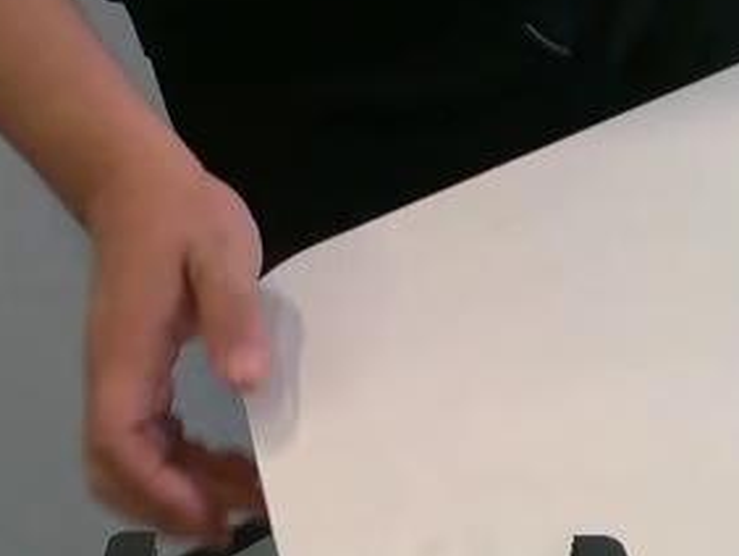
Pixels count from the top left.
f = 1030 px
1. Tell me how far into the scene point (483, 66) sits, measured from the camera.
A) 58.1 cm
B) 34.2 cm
A
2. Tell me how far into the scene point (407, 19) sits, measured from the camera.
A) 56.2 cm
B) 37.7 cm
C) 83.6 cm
A
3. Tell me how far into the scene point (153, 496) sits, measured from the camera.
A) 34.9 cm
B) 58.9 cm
A
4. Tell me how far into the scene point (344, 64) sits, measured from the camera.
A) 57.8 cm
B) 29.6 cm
A
